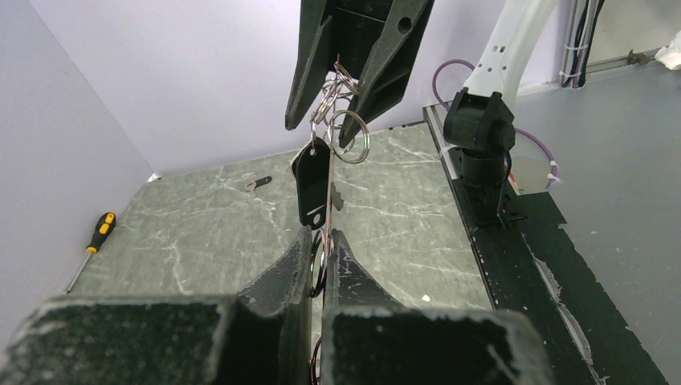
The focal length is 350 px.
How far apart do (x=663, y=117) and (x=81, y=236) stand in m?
1.073

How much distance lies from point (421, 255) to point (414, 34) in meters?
0.327

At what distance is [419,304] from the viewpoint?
426 mm

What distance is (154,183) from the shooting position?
0.849 metres

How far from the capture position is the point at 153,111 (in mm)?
805

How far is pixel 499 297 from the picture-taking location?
406 mm

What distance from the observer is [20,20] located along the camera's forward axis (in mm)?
639

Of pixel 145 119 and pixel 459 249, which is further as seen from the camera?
pixel 145 119

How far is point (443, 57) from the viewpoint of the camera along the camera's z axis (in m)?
0.721

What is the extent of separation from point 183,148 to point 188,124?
0.074 metres

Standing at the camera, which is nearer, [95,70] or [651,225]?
[651,225]

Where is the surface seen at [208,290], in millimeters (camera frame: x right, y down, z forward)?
(-207, 152, 545)

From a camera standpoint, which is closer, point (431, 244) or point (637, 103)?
point (431, 244)

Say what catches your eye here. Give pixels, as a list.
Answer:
- keyring (332,160)

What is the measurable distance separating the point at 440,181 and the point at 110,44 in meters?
0.718

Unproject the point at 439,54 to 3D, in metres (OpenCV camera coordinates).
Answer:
(0.208, -0.291, 0.718)

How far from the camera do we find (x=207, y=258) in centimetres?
58.8

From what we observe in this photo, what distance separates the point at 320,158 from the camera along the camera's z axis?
0.505ft
